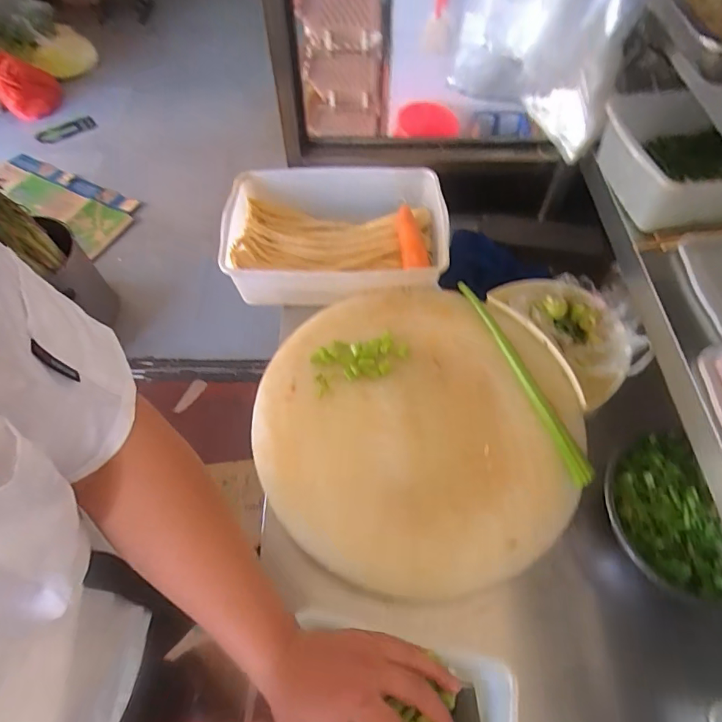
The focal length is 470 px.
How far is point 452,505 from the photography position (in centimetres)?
61.6

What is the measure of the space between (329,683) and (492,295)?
0.586 m

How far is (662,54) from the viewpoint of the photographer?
0.755 meters

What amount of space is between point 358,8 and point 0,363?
8.673 ft

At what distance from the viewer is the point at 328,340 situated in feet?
2.480

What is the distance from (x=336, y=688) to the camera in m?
0.403

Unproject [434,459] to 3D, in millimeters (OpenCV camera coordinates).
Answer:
(103, 137, 656)

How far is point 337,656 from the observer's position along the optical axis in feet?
1.382

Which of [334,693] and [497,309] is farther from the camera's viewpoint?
[497,309]

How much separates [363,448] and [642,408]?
491mm

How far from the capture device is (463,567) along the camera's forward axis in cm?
60.1

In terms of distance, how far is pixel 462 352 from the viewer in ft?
2.428

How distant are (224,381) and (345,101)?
1.514 meters

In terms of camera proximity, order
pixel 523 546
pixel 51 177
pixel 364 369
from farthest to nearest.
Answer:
pixel 51 177 → pixel 364 369 → pixel 523 546

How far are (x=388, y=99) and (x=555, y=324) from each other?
1.908 m

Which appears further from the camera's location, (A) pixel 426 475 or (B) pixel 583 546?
(B) pixel 583 546

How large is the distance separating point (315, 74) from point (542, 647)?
258.1 centimetres

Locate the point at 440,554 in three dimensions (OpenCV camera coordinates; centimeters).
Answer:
(10.2, 24.8, 60.5)

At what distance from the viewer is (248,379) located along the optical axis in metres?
1.698

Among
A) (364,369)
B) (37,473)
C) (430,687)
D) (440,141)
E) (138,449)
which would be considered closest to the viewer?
(37,473)

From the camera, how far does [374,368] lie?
0.703 m

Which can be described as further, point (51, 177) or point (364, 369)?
point (51, 177)

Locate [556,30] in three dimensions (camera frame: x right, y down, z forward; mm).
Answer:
(291, -492, 701)
